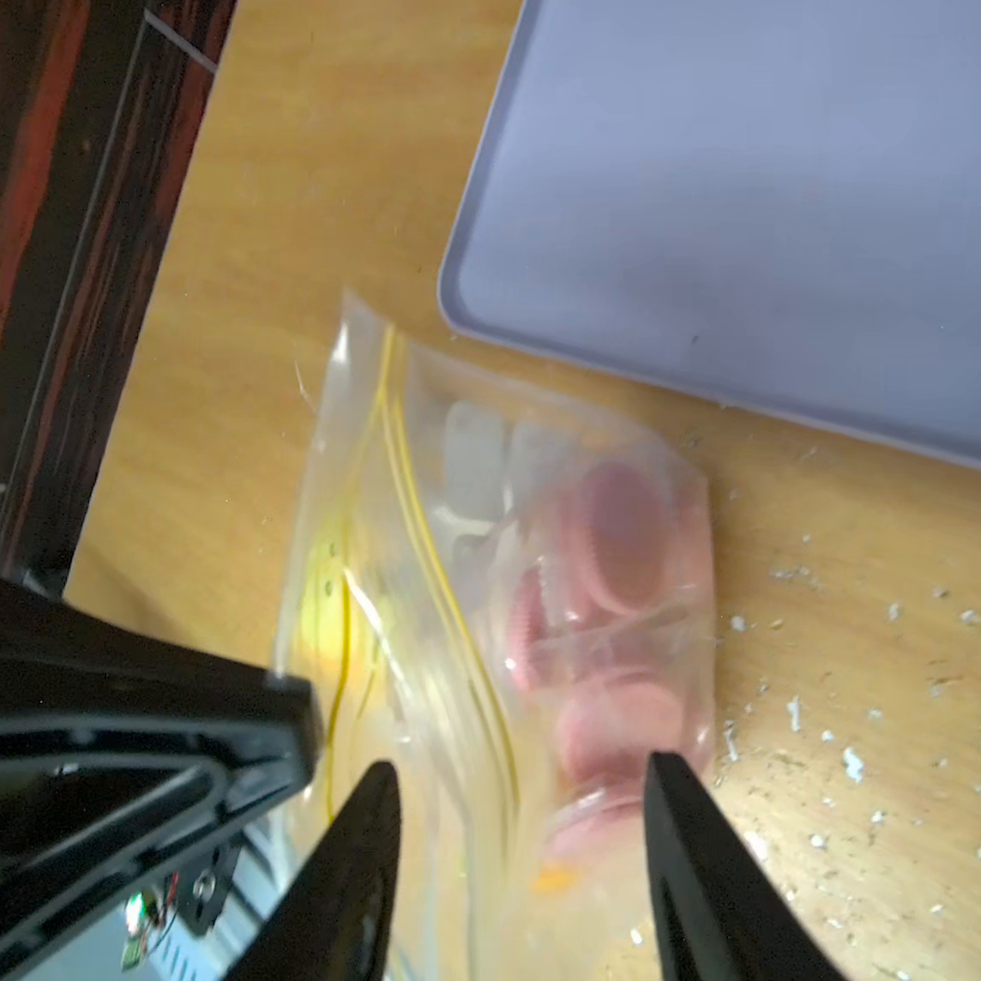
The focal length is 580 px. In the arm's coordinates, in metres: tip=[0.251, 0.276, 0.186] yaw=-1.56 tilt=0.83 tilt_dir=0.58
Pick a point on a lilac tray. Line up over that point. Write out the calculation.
Lilac tray: at (925, 203)
Spot straight below the gripper: (726, 671)
Offset right in the image ≈ 0.090 m
Offset up in the image ≈ 0.173 m
Image right, in the arm's axes = (cos(yaw), sin(yaw)) = (cos(-1.56), sin(-1.56)) = (0.011, -1.000)
Image up, in the arm's axes = (-sin(yaw), cos(yaw)) = (1.000, 0.011)
Move = offset right * image right + offset up * image up = 0.090 * (0.011, -1.000) + 0.173 * (1.000, 0.011) = (0.174, -0.088) m
Goal = tip + move = (0.251, 0.276) + (0.174, -0.088) = (0.425, 0.188) m
Distance to move = sqrt(0.174^2 + (-0.088)^2) = 0.195 m
Lined up already (within 0.02 m)? 0.195 >= 0.02, so no
